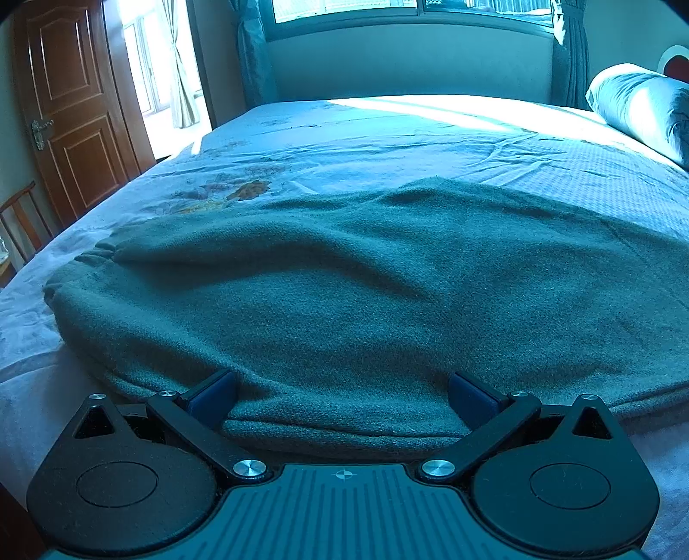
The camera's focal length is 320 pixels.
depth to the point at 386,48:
125.3 centimeters.
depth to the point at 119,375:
13.9 centimeters.
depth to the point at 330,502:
5.3 centimeters.
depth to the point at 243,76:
127.9 centimeters.
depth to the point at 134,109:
167.3 centimeters.
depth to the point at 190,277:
20.7 centimeters.
